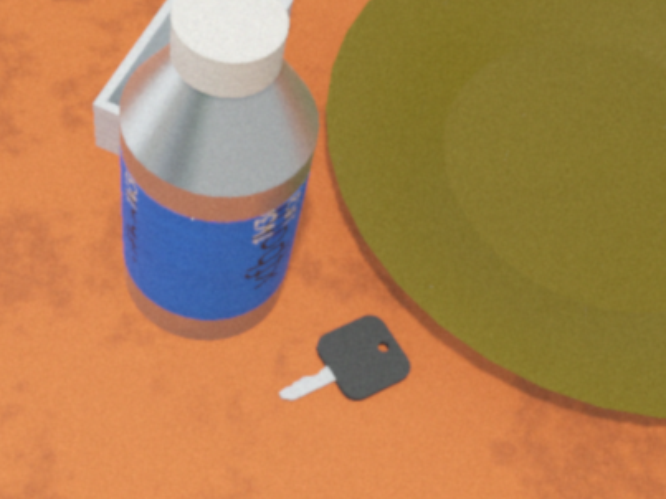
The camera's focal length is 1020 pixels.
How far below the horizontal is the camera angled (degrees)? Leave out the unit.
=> 56
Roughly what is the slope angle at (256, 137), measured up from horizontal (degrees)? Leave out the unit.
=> 57
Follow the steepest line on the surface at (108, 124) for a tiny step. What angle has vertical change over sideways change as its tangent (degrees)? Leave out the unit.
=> 90
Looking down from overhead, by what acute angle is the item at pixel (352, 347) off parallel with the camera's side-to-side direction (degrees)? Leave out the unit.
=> 31
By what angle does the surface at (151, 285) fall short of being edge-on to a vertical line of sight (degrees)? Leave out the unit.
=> 0
